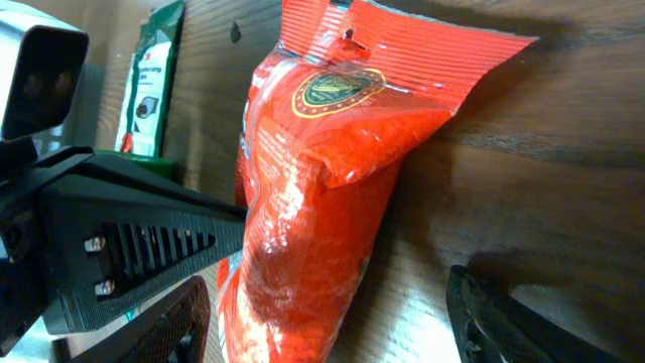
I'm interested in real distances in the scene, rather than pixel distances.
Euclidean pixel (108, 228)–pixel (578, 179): 162 mm
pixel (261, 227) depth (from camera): 103 mm
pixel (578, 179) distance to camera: 79 mm
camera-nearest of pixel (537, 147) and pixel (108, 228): pixel (537, 147)
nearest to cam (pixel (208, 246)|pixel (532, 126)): pixel (532, 126)
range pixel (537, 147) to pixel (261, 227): 81 mm
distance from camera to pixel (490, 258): 92 mm
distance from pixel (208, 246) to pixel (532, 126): 133 mm
